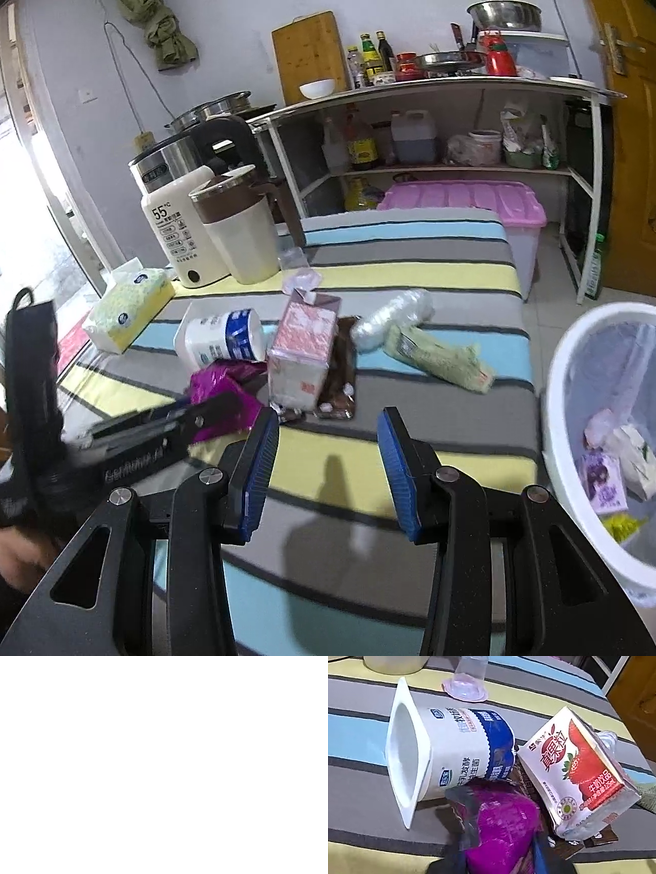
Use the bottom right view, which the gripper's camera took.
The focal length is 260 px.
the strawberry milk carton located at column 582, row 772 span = 0.078 meters
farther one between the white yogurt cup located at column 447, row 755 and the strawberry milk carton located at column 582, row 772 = the strawberry milk carton
